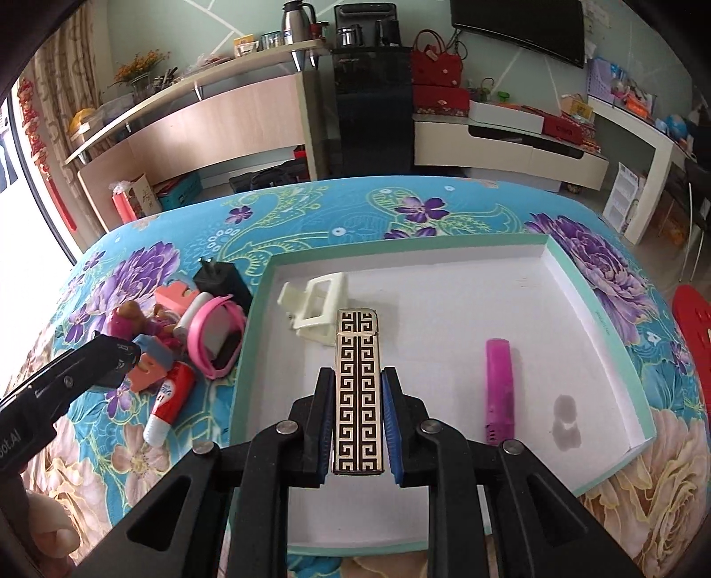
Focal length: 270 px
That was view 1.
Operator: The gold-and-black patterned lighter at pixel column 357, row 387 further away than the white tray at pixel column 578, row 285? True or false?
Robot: False
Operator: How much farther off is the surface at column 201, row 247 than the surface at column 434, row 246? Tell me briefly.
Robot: About 69 mm further away.
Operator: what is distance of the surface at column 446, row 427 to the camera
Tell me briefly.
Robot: About 76 mm from the camera.
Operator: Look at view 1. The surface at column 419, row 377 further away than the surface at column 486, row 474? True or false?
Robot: True
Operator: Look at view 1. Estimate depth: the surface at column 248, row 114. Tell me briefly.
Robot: Roughly 1052 mm from the viewpoint.
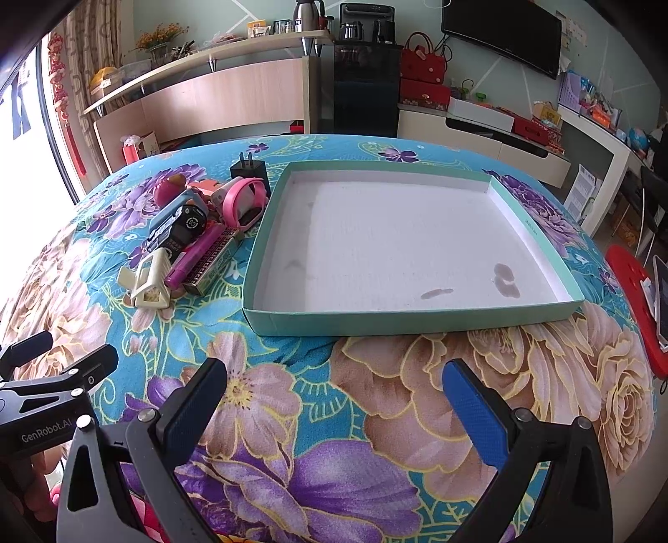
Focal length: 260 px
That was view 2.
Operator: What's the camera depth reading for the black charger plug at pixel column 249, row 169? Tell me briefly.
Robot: About 262 mm from the camera.
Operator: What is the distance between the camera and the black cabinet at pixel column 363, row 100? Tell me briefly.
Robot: Somewhere near 1017 mm.
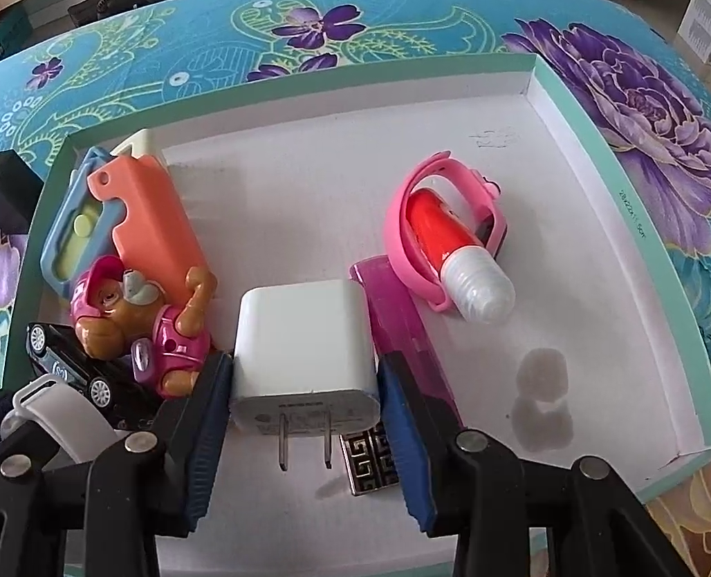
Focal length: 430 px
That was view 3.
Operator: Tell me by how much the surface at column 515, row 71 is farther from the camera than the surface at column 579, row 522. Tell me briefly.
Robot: Estimated 157 mm.
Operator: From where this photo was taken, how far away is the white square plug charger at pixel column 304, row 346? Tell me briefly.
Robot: Its depth is about 117 mm.
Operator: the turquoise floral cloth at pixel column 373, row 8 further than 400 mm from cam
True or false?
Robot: False
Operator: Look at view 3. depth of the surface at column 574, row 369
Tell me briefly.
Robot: I'd say 161 mm.
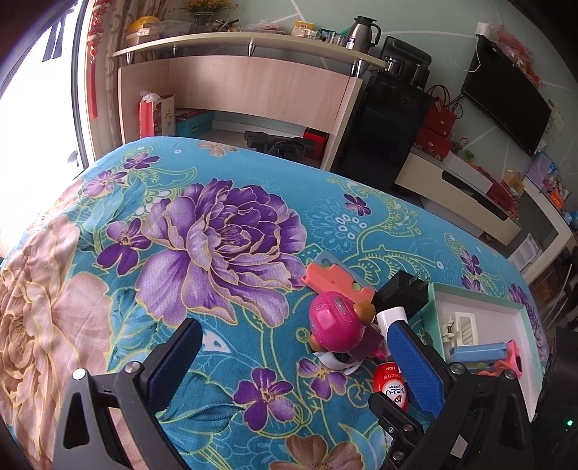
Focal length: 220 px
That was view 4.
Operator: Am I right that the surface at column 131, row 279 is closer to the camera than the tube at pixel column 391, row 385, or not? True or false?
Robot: False
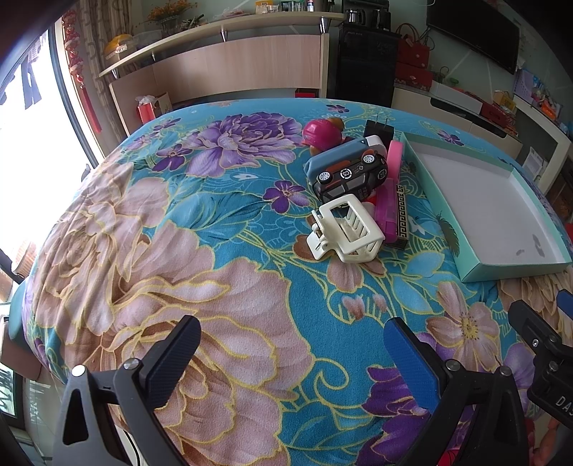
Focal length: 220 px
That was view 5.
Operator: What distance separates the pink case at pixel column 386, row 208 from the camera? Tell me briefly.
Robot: The camera is 177 mm from the pink case at pixel column 386, row 208.
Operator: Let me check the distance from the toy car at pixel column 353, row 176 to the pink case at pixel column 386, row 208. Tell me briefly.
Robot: About 40 mm.
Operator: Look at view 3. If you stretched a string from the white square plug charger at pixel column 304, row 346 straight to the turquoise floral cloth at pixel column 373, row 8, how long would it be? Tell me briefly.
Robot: It's about 279 mm.
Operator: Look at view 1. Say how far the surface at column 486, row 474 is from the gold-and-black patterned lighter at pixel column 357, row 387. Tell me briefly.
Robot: About 62 mm apart.
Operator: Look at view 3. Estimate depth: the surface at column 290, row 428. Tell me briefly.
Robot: Approximately 117 mm.
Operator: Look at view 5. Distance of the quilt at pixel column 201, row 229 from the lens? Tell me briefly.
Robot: Roughly 191 mm.
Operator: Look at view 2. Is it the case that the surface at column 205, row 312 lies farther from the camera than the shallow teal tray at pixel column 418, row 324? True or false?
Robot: True
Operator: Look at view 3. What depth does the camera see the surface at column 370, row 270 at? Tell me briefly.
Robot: Depth: 172 mm.
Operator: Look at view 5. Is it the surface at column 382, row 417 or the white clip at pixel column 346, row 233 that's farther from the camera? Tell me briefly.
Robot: The more distant is the white clip at pixel column 346, row 233.
